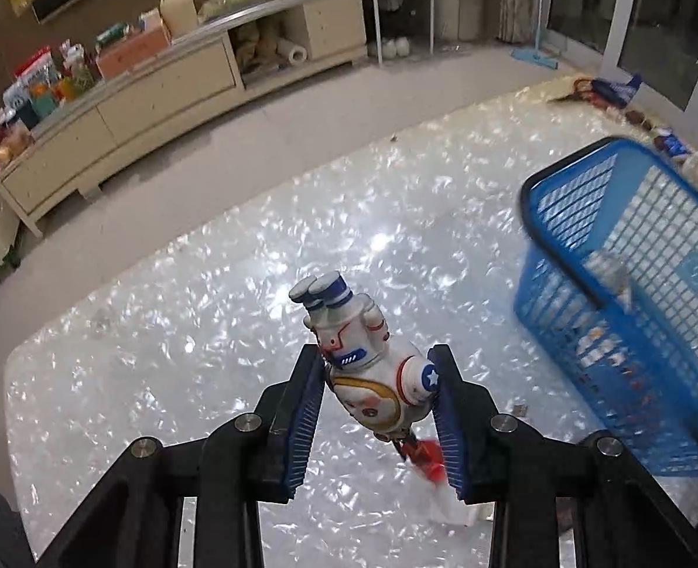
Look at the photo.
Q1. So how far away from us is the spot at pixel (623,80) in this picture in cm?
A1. I'd estimate 127.5 centimetres.

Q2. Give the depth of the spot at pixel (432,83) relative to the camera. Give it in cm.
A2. About 136.1 centimetres from the camera.

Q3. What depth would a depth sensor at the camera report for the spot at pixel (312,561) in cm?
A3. Close to 21.9 centimetres.

